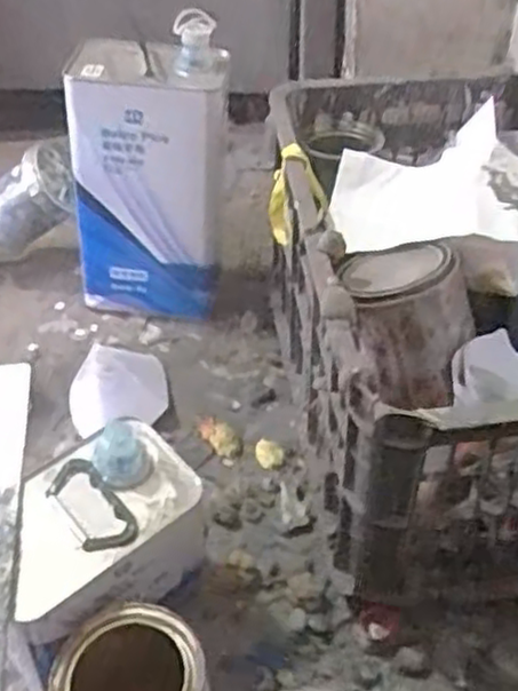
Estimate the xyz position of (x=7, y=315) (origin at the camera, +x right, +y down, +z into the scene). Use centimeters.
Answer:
(-31.9, -3.9, 103.4)

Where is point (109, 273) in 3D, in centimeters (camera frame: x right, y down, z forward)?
(-18.4, -8.8, 99.7)

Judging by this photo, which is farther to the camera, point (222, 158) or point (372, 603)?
point (222, 158)

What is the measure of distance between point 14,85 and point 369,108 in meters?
0.67

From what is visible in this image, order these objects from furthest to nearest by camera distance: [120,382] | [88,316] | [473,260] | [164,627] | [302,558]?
[88,316] → [120,382] → [302,558] → [473,260] → [164,627]

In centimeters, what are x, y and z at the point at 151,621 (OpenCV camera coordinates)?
(-8.1, 20.6, 63.1)

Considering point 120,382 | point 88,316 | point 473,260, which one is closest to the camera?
point 473,260

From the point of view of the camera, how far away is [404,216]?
0.82 m

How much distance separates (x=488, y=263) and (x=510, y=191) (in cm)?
7.8

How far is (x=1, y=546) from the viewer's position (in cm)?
63.1

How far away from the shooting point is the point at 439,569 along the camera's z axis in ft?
2.45

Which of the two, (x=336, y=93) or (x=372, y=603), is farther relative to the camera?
(x=336, y=93)

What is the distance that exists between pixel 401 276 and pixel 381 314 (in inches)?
2.21

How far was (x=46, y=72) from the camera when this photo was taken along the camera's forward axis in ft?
4.21

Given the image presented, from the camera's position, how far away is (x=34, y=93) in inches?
50.84

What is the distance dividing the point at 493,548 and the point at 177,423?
1.178 ft

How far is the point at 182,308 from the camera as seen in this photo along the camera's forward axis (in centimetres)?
100.8

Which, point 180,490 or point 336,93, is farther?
point 336,93

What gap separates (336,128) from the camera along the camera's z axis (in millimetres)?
933

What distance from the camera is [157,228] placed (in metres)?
0.94

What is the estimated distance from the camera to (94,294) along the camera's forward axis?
1026mm

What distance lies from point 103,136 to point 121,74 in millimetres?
68

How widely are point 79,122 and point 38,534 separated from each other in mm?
436
